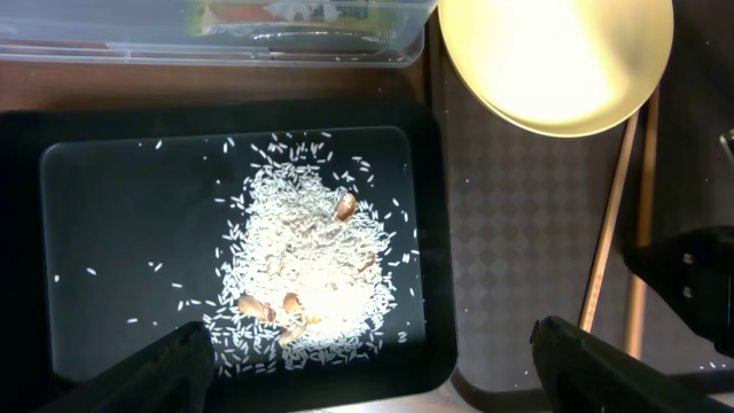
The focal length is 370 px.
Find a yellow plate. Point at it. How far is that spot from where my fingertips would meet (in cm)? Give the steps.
Where the fingertips would meet: at (365, 339), depth ≈ 9.5 cm
Yellow plate: at (559, 61), depth ≈ 28.8 cm
Ahead = object depth - fingertip depth = 28.8 - 9.5 = 19.3 cm
Right of the fingertips ≈ 14.8 cm
Down from the fingertips ≈ -14.7 cm
Straight-line distance = √(ahead² + right² + down²) = √(19.3² + 14.8² + (-14.7)²) = 28.4 cm
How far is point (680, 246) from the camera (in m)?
0.235
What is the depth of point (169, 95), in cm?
25.1
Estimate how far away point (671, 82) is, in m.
0.300
